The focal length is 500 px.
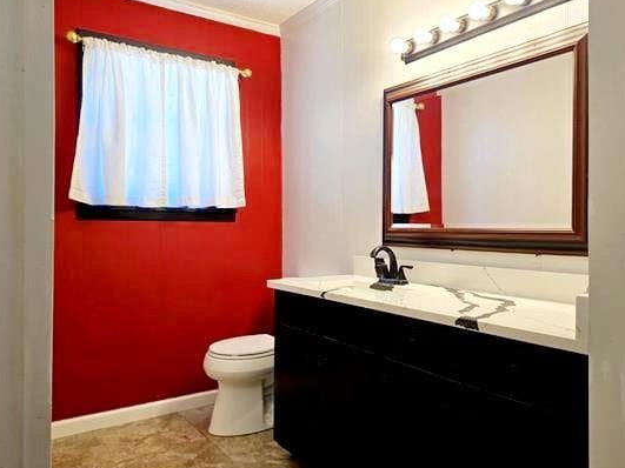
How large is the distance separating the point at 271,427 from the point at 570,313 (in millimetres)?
1831

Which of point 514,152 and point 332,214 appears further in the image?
point 332,214

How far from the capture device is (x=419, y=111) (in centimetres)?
240

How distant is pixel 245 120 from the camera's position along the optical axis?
3.33 m

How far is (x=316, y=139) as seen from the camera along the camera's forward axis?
312 centimetres

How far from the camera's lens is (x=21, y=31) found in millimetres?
489

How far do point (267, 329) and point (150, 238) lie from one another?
40.1 inches

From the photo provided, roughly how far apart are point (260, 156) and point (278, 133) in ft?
0.73

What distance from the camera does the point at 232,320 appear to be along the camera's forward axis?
3.31 meters

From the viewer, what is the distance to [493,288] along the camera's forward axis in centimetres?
201

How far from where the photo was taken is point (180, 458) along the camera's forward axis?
2.48m

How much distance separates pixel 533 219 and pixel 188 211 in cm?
201

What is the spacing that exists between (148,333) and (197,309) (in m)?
0.31

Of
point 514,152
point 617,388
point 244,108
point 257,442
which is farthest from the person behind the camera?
point 244,108

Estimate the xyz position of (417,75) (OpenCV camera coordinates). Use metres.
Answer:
(0.51, -0.77, 2.40)

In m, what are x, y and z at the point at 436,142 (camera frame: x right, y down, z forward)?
(0.58, -0.43, 2.32)

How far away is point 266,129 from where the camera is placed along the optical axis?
11.2 ft

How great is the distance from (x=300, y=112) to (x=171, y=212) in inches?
41.1

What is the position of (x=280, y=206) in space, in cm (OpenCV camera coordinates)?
(-22, -19, 349)

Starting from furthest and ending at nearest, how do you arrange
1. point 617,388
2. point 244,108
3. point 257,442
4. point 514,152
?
point 244,108 > point 257,442 > point 514,152 > point 617,388

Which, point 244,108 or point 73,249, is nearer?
point 73,249

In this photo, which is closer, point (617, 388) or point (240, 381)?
point (617, 388)

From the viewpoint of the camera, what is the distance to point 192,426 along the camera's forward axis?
287 centimetres
